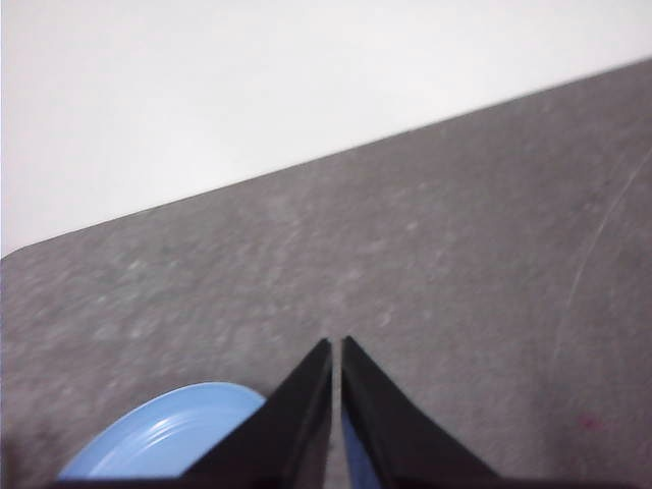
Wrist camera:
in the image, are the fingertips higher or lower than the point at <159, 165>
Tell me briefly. In the image, the fingertips appear lower than the point at <159, 165>.
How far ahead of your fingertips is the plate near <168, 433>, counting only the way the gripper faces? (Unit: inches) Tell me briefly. 7.0 inches ahead.
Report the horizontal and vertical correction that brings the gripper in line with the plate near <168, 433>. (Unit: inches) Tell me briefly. About 5.1 inches to the left and 7.7 inches down.
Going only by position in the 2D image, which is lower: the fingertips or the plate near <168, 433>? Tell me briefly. The plate near <168, 433> is lower in the 2D image.
